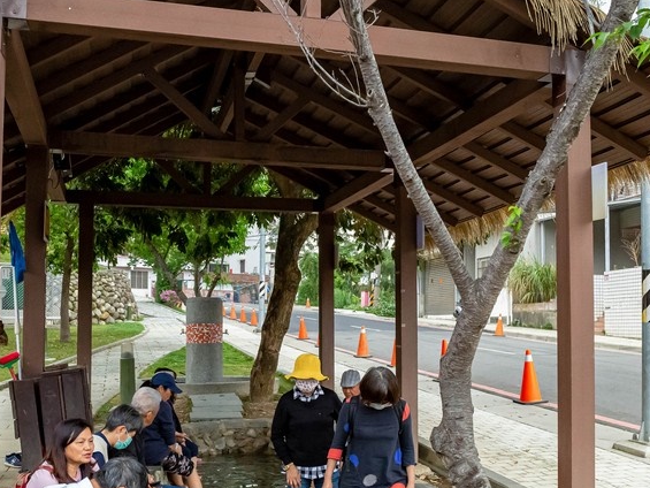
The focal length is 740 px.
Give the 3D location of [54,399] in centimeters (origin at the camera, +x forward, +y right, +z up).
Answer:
(633, -224, -131)

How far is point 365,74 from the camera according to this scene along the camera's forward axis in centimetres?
291

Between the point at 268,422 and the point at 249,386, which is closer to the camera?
the point at 268,422

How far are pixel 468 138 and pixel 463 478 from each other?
4.25m

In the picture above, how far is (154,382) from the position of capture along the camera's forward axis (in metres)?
6.31

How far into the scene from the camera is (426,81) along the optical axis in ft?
21.7

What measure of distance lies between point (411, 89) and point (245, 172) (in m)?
3.38

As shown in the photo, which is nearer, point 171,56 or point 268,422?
point 171,56

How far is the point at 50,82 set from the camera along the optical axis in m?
6.67

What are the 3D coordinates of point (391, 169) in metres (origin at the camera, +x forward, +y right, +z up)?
(7.96, 0.73, 0.79)

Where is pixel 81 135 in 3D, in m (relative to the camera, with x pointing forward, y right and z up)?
(7.65, -2.38, 1.06)

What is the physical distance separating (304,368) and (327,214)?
498 cm

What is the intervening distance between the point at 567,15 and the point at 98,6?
283 cm

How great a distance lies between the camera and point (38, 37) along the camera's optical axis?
19.3 feet

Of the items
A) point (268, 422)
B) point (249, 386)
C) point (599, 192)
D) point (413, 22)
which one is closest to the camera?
point (599, 192)

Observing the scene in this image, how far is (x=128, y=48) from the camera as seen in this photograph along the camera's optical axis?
6561 mm

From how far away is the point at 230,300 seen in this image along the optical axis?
63.3m

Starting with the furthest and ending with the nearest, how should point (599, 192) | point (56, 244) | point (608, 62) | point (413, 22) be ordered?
point (56, 244) → point (413, 22) → point (599, 192) → point (608, 62)

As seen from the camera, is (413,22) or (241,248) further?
(241,248)

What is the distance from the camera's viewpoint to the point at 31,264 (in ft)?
25.7

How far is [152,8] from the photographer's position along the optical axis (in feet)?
14.4

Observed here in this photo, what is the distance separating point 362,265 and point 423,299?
2875 cm

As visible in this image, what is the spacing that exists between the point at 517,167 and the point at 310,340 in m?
18.7
